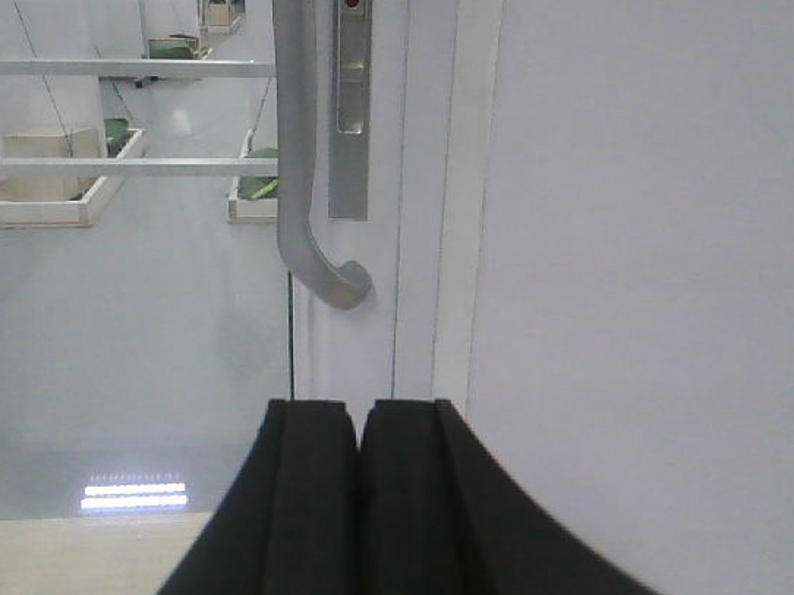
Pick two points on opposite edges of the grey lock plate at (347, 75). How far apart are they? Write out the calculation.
Real size ≈ 2.3 cm
Opposite edges: (334, 75), (369, 76)
Apparent size = √((369 - 334)² + (76 - 75)²) = 35 px
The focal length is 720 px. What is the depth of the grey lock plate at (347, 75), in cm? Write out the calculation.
Depth = focal length × real size / apparent size = 720 × 2.3 / 35 = 47.3 cm
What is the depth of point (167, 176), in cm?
59.5
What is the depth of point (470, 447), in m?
0.103
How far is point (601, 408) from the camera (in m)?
0.607
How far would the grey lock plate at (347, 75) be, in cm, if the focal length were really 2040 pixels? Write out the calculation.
Depth = focal length × real size / apparent size = 2040 × 2.3 / 35 = 134.1 cm
